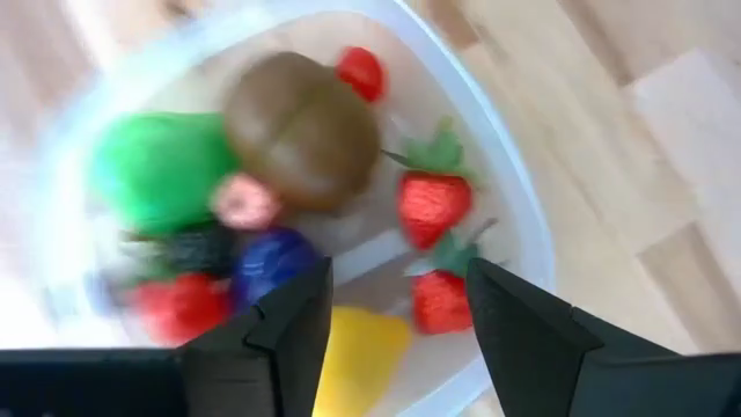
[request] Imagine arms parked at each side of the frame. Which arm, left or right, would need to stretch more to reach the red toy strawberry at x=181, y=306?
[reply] right
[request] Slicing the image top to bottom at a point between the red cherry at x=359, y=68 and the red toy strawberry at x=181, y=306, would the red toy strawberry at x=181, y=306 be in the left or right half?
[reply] left
